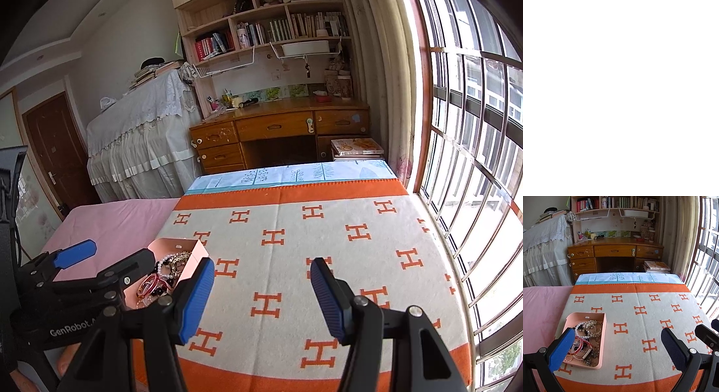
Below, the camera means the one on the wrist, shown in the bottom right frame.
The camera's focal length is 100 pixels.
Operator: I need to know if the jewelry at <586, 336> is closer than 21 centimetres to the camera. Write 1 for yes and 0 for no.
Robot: 0
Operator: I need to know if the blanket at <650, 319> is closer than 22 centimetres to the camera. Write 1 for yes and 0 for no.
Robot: 0
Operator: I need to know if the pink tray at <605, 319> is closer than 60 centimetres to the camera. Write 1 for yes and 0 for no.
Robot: 1
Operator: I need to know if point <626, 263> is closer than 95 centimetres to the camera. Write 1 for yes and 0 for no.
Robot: 0
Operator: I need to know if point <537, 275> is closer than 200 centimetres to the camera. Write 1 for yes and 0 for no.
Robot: 1
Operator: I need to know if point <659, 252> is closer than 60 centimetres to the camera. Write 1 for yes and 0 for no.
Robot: 0
